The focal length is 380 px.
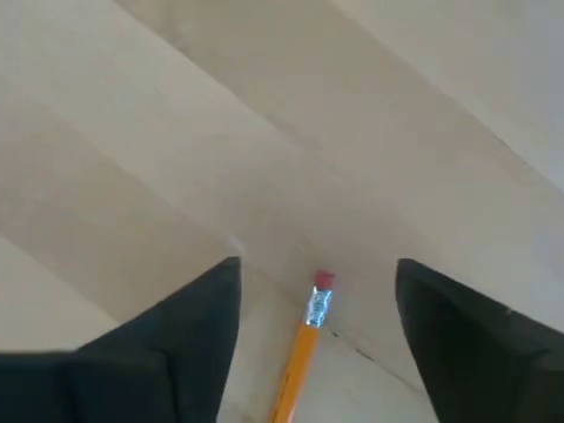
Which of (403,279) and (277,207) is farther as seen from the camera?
(277,207)

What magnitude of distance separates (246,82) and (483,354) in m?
0.108

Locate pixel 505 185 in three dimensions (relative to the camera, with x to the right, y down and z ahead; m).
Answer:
(0.078, -0.009, 0.131)

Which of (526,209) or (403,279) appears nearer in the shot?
(403,279)

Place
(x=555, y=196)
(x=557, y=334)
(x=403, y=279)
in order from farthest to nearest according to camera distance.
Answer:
(x=555, y=196)
(x=403, y=279)
(x=557, y=334)

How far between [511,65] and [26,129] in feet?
0.563

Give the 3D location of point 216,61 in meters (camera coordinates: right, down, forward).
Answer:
(-0.023, -0.052, 0.133)

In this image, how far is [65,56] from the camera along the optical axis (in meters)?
0.135

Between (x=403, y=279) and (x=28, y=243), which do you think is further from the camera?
(x=28, y=243)

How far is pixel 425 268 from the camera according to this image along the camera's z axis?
0.096 meters

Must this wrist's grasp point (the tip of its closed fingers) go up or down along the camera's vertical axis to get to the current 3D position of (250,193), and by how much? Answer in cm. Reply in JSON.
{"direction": "up", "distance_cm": 2.5}

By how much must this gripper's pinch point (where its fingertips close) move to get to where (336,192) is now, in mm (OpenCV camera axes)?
(8, -25, 24)

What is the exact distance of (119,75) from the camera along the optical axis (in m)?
0.135

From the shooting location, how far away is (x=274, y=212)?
13.4 centimetres

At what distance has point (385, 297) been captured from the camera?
134 mm

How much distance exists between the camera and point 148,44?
13.4cm

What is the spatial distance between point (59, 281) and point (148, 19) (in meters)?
0.098

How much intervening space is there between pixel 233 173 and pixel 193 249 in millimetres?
30

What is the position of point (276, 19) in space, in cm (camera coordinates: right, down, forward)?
(-0.2, -6.7, 13.2)

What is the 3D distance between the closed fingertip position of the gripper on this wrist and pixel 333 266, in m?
0.026

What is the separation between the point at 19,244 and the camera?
0.137 meters

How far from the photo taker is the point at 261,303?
0.443 ft

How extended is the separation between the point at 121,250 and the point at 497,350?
119 millimetres

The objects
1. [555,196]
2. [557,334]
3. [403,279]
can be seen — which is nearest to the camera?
[557,334]

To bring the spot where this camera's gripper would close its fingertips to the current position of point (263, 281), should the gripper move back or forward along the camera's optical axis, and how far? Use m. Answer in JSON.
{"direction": "forward", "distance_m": 0.026}

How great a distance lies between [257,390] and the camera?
13.6 cm

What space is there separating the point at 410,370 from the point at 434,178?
68 mm
